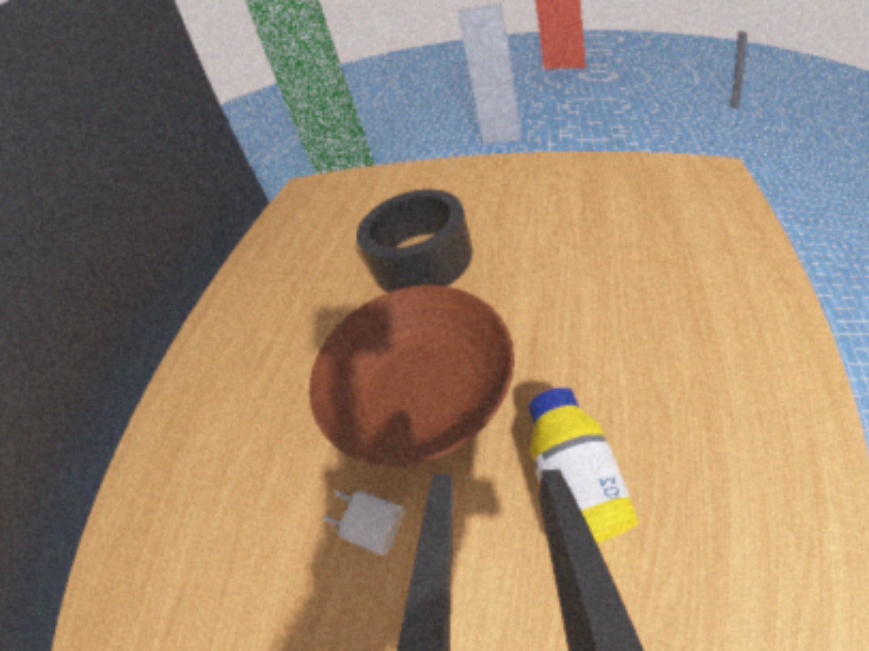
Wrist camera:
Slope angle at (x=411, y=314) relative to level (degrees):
46
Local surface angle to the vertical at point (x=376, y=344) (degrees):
54
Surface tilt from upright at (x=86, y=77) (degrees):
0
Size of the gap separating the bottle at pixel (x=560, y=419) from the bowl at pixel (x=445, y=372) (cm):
1.5
